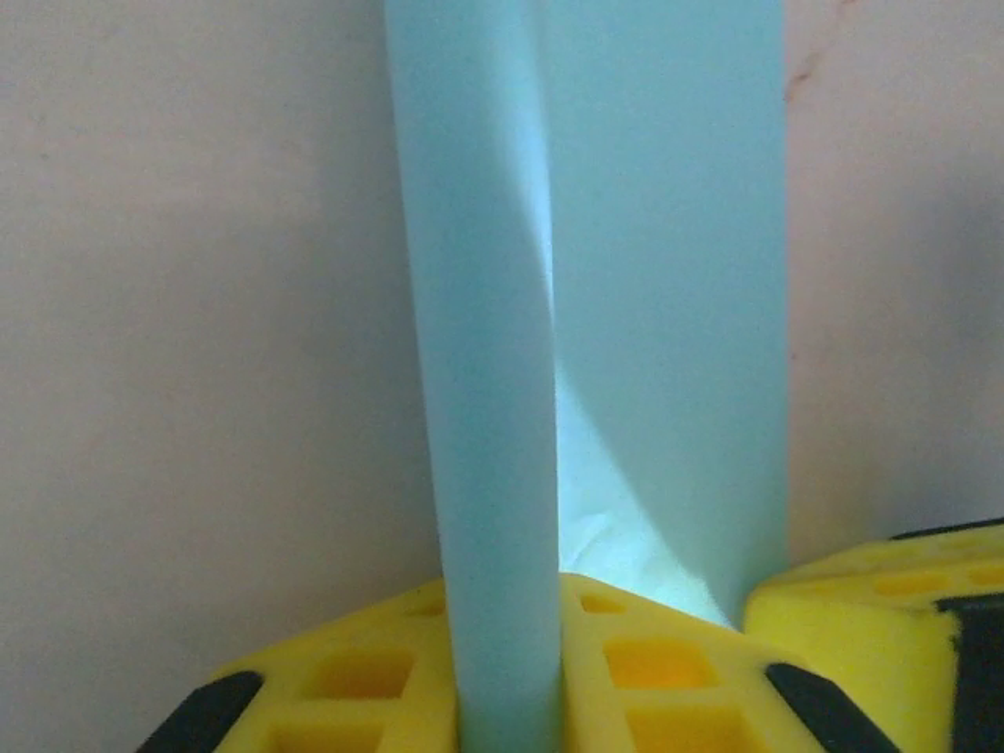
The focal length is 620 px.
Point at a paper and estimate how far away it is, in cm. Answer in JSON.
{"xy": [465, 77], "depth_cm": 4.6}
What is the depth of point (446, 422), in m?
0.05
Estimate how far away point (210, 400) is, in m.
0.08
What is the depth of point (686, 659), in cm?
7.0
